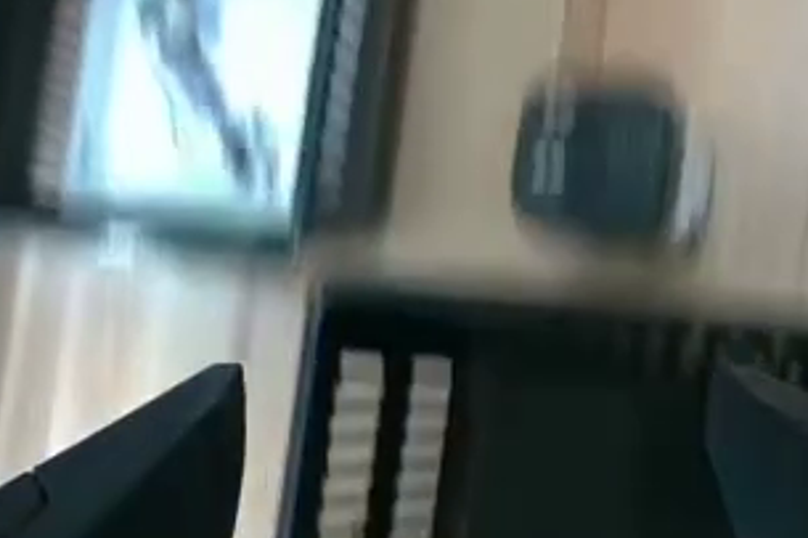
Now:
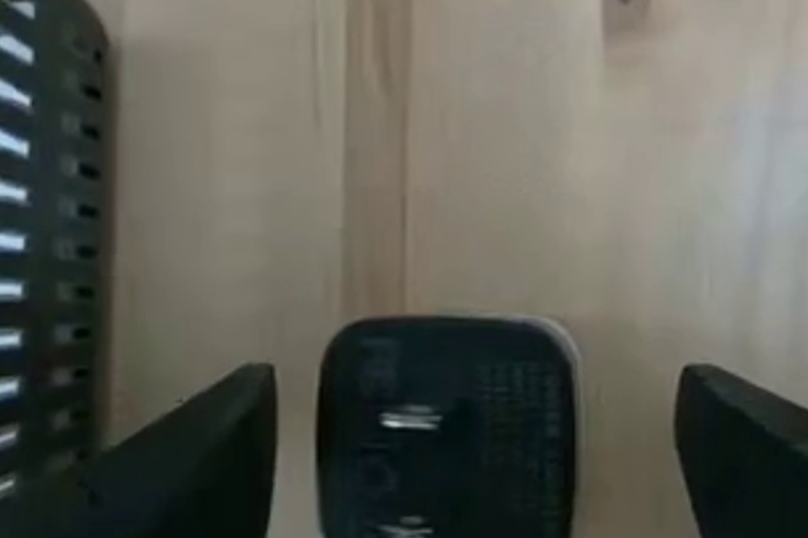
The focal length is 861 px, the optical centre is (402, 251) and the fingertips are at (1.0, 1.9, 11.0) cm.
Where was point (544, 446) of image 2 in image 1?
[654, 161]
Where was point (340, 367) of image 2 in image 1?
[534, 118]
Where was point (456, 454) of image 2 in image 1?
[599, 165]
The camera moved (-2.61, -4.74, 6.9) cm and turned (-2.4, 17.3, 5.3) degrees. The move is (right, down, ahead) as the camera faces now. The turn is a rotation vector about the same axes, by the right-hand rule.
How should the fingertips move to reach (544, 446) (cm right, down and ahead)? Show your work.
Same point in image 1: (654, 161)
Lens distortion: small
Corrected for the turn = (654, 161) rotated by (2.4, -17.3, -5.3) degrees = (378, 118)
Disparity in y = 118 − 446 = -328 px
Pixels from centre = 118 − 251 = -133 px
Depth = (focal length × move down − pixels from centre × move ahead) ÷ disparity = (861 × (-4.74) − (-133) × 6.9) ÷ (-328) = (-4081.14 − (-917.7)) ÷ (-328) = -3163.44 ÷ (-328) = 9.6 cm
Right of the camera = (x − centre x) × depth ÷ focal length = (544 − 402) × 9.6 ÷ 861 = 1.6 cm
Down from the camera = (y − centre y) × depth ÷ focal length = (446 − 251) × 9.6 ÷ 861 = 2.2 cm
From the fingertips = (right, down, depth) − fingertips = (1.6, 2.2, 9.6) − (1.0, 1.9, 11.0) = (0.6, 0.3, -1.4) cm
Is that point where the fingertips would close? yes
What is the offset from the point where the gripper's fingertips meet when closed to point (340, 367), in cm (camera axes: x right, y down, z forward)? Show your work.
Same point in image 1: (534, 118)
Lens distortion: small
Corrected for the turn = (534, 118) rotated by (2.4, -17.3, -5.3) degrees = (258, 81)
Disparity in y = 81 − 367 = -286 px
Pixels from centre = 81 − 251 = -170 px
Depth = (focal length × move down − pixels from centre × move ahead) ÷ disparity = (861 × (-4.74) − (-170) × 6.9) ÷ (-286) = (-4081.14 − (-1173)) ÷ (-286) = -2908.14 ÷ (-286) = 10.2 cm
Right of the camera = (x − centre x) × depth ÷ focal length = (340 − 402) × 10.2 ÷ 861 = -0.7 cm
Down from the camera = (y − centre y) × depth ÷ focal length = (367 − 251) × 10.2 ÷ 861 = 1.4 cm
From the fingertips = (right, down, depth) − fingertips = (-0.7, 1.4, 10.2) − (1.0, 1.9, 11.0) = (-1.7, -0.5, -0.8) cm
Is that point where the fingertips would close? yes
